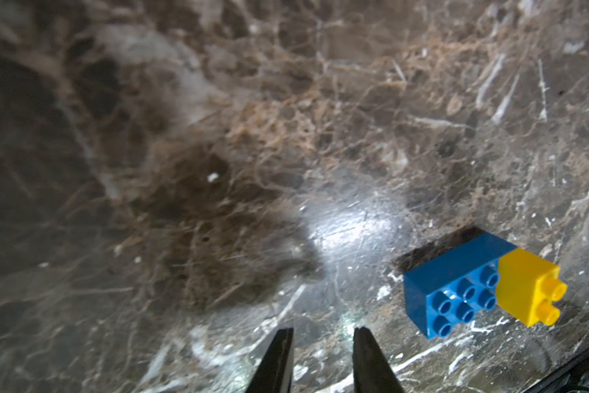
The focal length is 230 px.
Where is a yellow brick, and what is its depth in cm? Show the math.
Position in the image: (525, 284)
Edges: (515, 317), (542, 259)
Span in pixels = √((542 - 515)² + (317 - 259)²) = 64 px
Actual span ≈ 3.4 cm
Distance = focal length · actual span / span in pixels = 230 · 3.4 / 64 = 12.2 cm
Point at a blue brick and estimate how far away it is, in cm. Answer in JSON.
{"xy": [457, 284], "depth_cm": 12.3}
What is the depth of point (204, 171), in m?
0.08
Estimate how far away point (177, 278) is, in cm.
9.1
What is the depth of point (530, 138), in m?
0.13
